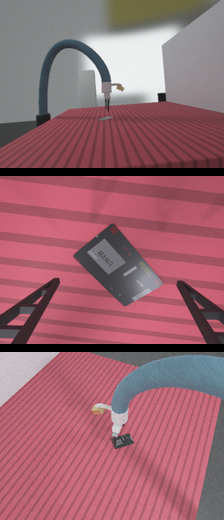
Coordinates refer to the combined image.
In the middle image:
The surface at [21, 208] vs the surface at [20, 297]: is the first one nearer the camera? Return JSON. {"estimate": true}
The surface at [216, 325] vs the surface at [213, 271]: is the first one nearer the camera? Return JSON. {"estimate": false}
The card at [118, 266] vs the surface at [108, 215]: is the first one nearer the camera? Return JSON. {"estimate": false}
The surface at [56, 331] vs the surface at [179, 262]: is the first one nearer the camera? Return JSON. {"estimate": false}
how far is the surface at [108, 215] from the card at [118, 266] in real life
[millimeters] Return JSON. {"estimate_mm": 53}
